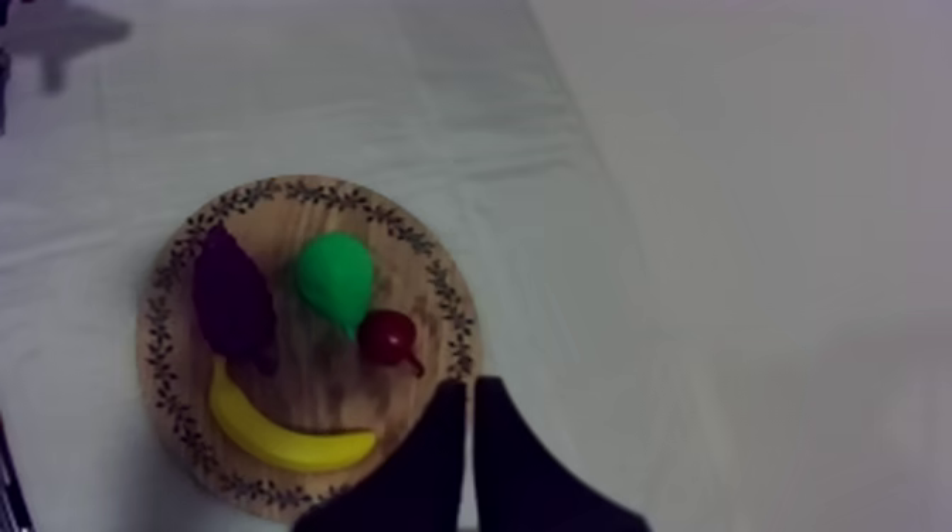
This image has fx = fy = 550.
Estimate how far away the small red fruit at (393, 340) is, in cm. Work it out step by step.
Physical size ≈ 4.4 cm
Edge pixels: (386, 364), (401, 314)
Size in the image = √((401 - 386)² + (364 - 314)²) = 52 px
Distance from the camera = focal length · physical size / size in the image = 550 · 4.4 / 52 = 46.5 cm
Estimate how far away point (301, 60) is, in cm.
51.6
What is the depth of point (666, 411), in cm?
59.5
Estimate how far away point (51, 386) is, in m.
0.34
